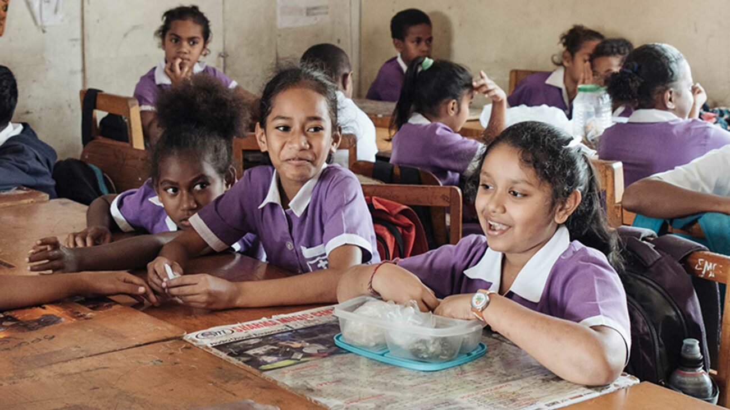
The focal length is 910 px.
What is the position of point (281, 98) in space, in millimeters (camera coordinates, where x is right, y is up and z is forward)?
(-187, 236, 2025)

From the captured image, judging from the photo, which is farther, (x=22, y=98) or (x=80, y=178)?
(x=22, y=98)

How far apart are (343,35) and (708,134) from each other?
387 cm

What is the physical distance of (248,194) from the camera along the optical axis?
2115mm

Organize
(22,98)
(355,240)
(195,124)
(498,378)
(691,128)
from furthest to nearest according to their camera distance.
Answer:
(22,98), (691,128), (195,124), (355,240), (498,378)

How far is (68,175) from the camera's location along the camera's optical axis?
11.1 feet

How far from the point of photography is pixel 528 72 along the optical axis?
5.50 m

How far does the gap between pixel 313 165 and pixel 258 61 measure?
4163mm

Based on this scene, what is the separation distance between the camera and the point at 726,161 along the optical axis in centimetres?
242

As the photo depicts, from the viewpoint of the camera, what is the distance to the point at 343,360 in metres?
1.32

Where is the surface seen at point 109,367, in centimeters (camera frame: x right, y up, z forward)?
(-37, -23, 131)

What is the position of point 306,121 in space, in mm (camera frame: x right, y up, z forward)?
(-129, 183, 2008)

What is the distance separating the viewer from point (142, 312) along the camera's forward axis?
1.64m

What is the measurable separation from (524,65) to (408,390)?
464cm

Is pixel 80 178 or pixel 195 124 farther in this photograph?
pixel 80 178

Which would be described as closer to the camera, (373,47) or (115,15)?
(115,15)

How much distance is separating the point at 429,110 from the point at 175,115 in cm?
136

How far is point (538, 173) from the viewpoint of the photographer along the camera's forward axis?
151 cm

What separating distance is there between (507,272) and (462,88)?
1.99 metres

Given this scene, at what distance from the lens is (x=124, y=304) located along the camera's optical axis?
5.62ft

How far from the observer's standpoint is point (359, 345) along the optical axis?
136 centimetres

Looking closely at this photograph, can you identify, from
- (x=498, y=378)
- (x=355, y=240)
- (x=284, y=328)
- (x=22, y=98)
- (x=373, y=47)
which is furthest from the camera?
(x=373, y=47)

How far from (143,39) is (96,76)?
37cm
